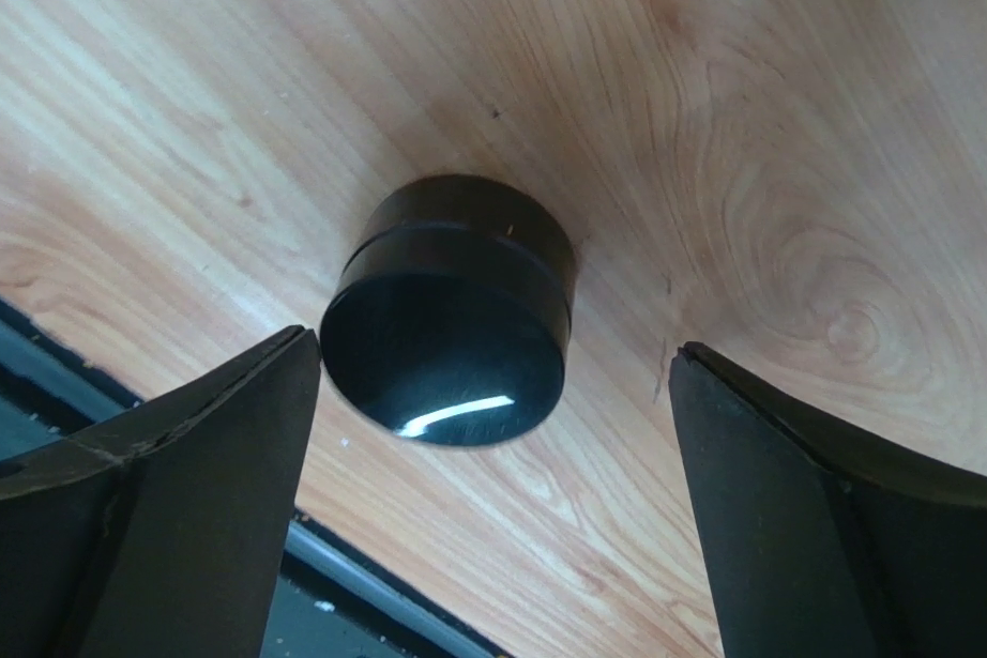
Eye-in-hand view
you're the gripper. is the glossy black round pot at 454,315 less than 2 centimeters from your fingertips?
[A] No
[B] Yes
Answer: [A]
